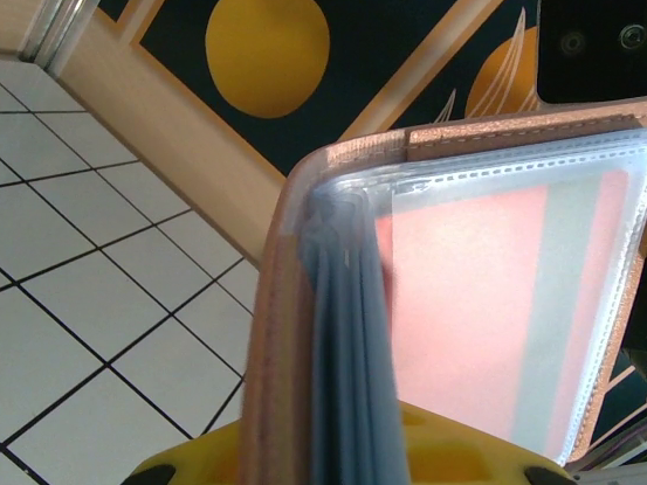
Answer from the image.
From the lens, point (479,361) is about 13.4 cm away.
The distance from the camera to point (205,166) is 70.0 cm.
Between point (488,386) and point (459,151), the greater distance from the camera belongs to point (488,386).
